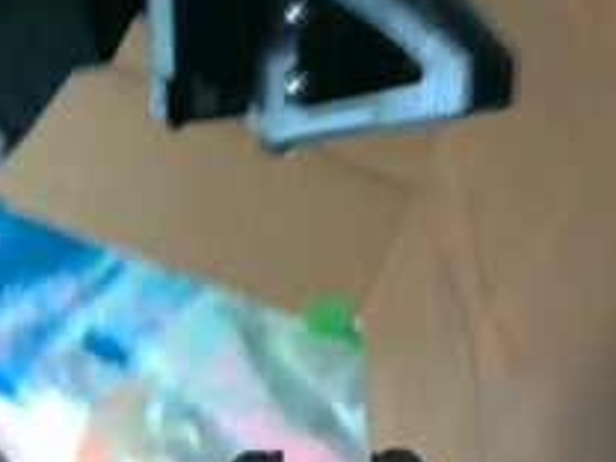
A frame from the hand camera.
The actual distance between the point at (x=90, y=324) and the point at (x=442, y=60) is close to 100.0cm.
Between the point at (x=268, y=99) and the point at (x=442, y=60), the more distant from the lens is the point at (x=268, y=99).
Of the two, the point at (x=460, y=105) and the point at (x=125, y=179), the farther is the point at (x=125, y=179).
The point at (x=543, y=339) is at a depth of 60.9cm.
The point at (x=90, y=324) has a depth from the camera of 117.5cm.
